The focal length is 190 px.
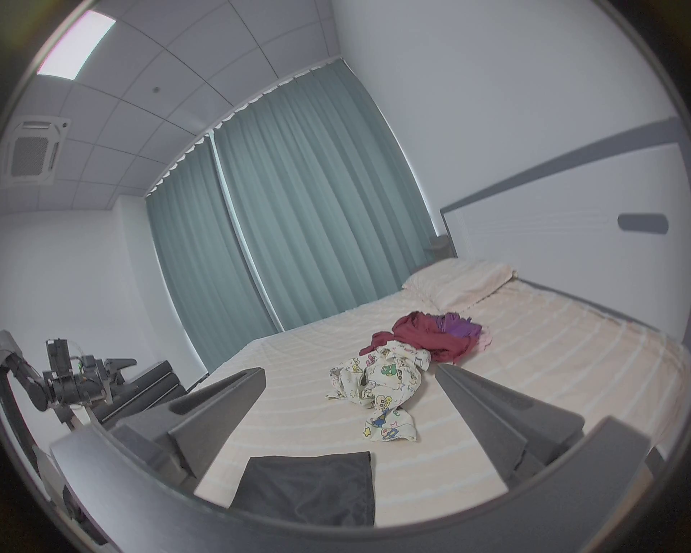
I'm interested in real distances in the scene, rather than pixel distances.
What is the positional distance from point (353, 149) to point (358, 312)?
146.4cm

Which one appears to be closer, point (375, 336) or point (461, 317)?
point (461, 317)

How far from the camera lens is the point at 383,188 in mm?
1586

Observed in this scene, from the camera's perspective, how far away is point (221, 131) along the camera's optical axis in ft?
5.240

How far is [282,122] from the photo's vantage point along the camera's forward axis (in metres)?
1.538

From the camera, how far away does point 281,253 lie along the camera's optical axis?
1773 mm

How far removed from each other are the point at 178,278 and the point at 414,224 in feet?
9.598

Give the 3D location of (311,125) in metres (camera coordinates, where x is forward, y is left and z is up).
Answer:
(1.522, 0.332, 1.508)

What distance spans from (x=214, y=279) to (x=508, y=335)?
2524 mm

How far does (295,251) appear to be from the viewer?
5.761 ft

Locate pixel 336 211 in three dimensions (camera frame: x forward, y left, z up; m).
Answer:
(1.652, 0.075, 0.603)

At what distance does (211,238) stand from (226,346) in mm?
1347

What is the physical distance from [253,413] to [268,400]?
0.269 feet

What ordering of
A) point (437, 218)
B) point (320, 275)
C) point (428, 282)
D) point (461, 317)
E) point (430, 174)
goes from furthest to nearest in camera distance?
point (320, 275), point (437, 218), point (430, 174), point (428, 282), point (461, 317)

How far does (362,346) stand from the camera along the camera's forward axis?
82.9 centimetres

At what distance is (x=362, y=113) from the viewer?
1459 millimetres

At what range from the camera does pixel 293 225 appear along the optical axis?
1.714 meters

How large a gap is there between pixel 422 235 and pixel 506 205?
107.9cm

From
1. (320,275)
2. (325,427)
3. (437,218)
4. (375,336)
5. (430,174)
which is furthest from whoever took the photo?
(320,275)

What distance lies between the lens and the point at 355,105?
4.746ft

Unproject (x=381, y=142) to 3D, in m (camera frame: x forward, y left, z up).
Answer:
(1.504, -0.346, 1.265)

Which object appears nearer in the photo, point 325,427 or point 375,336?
point 325,427

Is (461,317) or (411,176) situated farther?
(411,176)
